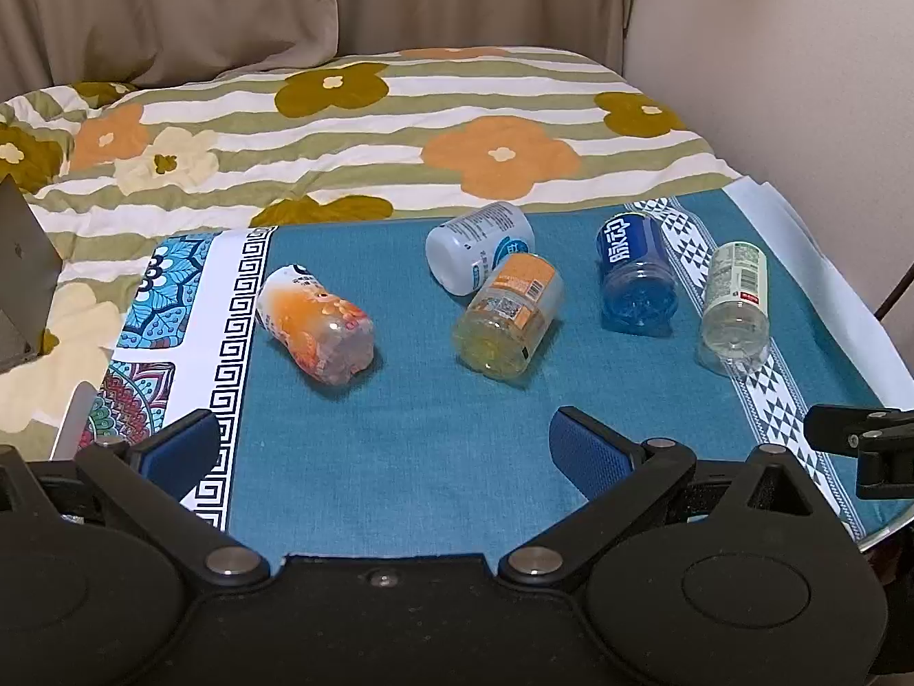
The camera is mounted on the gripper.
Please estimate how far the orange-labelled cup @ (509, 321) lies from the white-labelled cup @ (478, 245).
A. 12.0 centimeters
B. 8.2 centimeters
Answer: B. 8.2 centimeters
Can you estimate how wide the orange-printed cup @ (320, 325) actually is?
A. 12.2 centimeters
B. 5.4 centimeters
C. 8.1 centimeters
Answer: B. 5.4 centimeters
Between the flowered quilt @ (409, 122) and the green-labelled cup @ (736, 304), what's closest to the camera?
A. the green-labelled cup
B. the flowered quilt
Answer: A. the green-labelled cup
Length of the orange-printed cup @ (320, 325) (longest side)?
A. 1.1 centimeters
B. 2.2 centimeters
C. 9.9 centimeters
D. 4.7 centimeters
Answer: C. 9.9 centimeters
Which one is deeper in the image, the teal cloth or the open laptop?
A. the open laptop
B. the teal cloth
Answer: A. the open laptop
